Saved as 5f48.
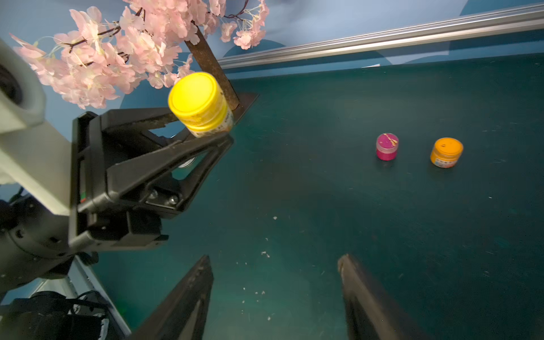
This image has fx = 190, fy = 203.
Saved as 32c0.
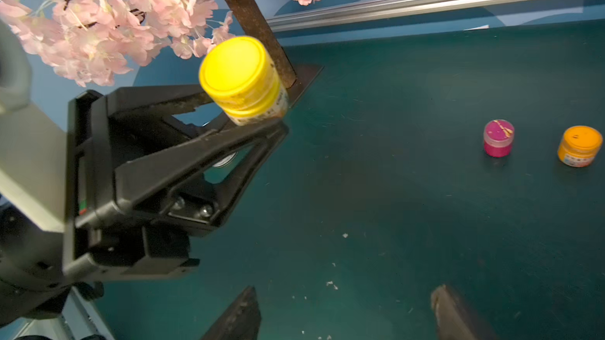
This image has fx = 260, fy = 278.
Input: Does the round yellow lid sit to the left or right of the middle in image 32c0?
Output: right
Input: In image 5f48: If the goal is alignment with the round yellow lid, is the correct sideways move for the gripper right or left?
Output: right
